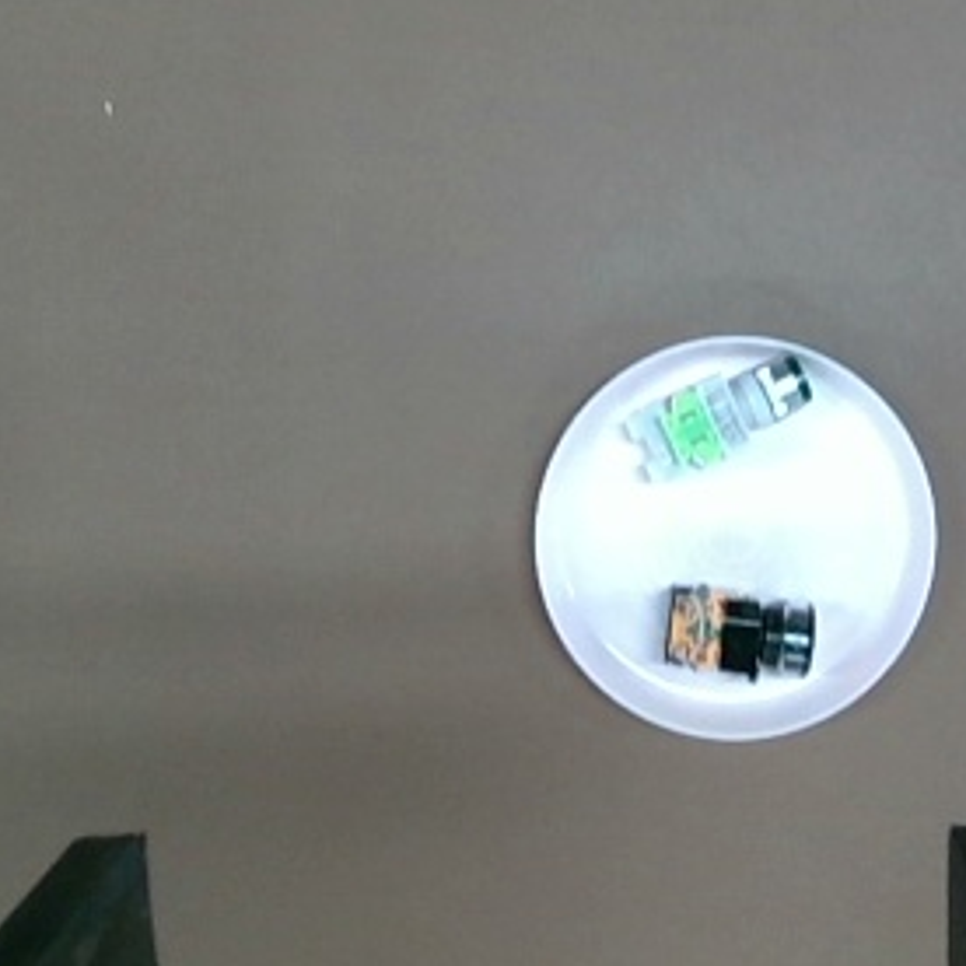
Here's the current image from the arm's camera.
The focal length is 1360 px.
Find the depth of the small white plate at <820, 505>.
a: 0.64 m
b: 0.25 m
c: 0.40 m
a

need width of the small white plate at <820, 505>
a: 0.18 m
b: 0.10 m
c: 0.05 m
a

